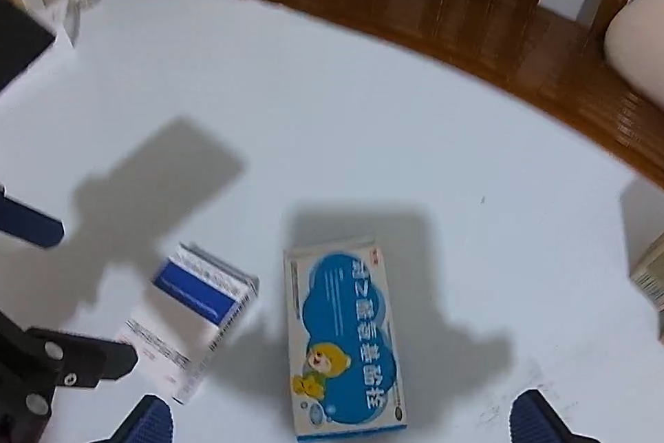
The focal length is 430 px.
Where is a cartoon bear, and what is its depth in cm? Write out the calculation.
Pixel: (327, 361)
Edges: (299, 393), (338, 346)
Span in the image = sqrt((338 - 299)**2 + (393 - 346)**2) = 61 px
Real span ~ 3.3 cm
Distance = focal length * real span / span in the image = 430 * 3.3 / 61 = 23.3 cm
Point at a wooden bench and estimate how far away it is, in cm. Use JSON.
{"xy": [482, 10], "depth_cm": 81.4}
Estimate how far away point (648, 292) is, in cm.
25.6
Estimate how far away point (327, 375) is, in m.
0.224
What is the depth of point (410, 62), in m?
0.371
